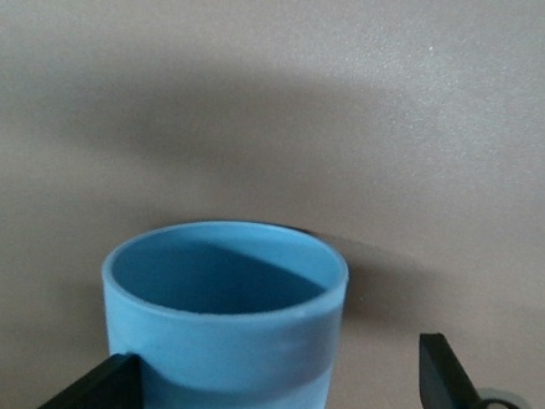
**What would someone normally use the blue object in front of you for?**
Holding drinks

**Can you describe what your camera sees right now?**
A plain blue cup with an open top stands on a smooth greyish-beige surface. Two black gripper fingers reach in from the bottom of the view, the left one right by the cup and the right one apart from it. Soft shadows fall across the surface and inside the cup.

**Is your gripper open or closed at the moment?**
Open

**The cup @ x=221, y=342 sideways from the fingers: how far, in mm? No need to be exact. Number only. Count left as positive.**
+15

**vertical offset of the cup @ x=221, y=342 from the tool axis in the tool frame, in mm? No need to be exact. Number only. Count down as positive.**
-16

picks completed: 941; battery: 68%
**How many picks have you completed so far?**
I have completed 941 picks so far.

